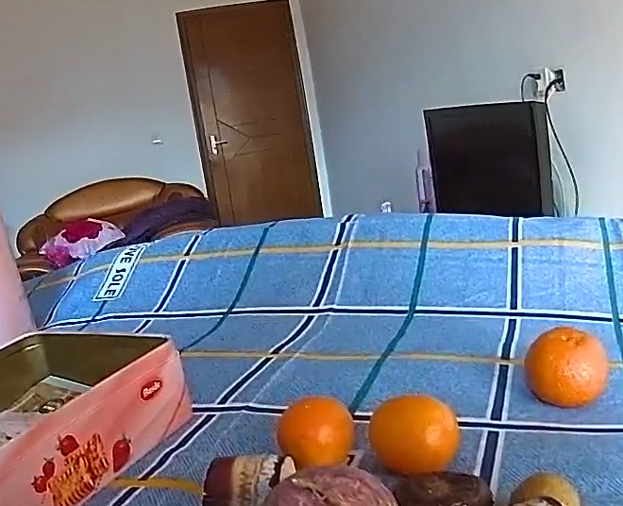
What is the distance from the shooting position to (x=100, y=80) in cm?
415.6

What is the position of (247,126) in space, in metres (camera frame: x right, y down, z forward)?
(-0.481, -1.019, 4.549)

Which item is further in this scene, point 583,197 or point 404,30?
point 404,30

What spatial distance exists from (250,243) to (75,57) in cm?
420.9

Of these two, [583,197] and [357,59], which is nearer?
[583,197]

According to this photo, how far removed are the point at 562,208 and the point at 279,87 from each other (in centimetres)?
321.6

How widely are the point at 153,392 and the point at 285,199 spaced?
14.619ft

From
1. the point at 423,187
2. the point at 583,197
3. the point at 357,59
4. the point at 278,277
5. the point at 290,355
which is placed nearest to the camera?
the point at 290,355

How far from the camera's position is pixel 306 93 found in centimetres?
462.5

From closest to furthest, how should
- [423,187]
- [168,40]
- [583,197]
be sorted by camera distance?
1. [583,197]
2. [423,187]
3. [168,40]

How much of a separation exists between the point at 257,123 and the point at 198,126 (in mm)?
456

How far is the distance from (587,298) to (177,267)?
37.5 cm

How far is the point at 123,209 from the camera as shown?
383.8 centimetres

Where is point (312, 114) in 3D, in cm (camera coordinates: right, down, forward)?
(2.5, -113.7, 465.0)

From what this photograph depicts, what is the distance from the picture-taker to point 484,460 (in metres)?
0.239

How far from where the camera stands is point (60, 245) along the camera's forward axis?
347.4cm

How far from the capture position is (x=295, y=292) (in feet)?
1.614

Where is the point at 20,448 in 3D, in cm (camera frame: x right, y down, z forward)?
(-12.5, 7.8, 21.5)

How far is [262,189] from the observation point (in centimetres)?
465.4

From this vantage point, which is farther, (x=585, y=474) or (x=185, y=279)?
(x=185, y=279)

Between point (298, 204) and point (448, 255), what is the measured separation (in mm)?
4292

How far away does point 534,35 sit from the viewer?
1734 mm

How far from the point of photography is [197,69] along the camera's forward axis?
4.382 meters
